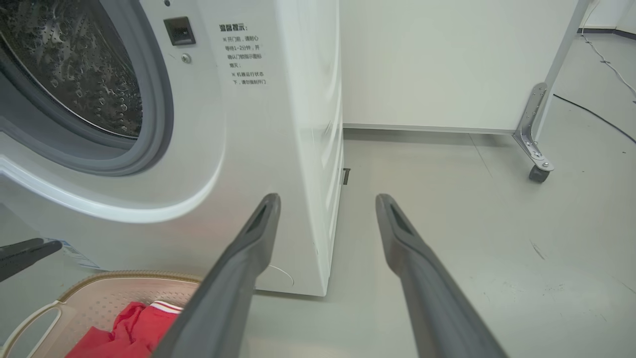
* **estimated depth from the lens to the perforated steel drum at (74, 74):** 17 inches
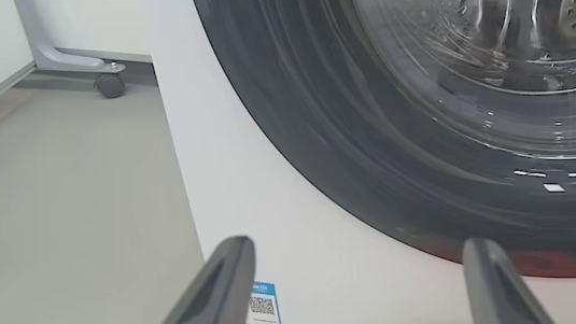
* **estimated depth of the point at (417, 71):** 15 inches
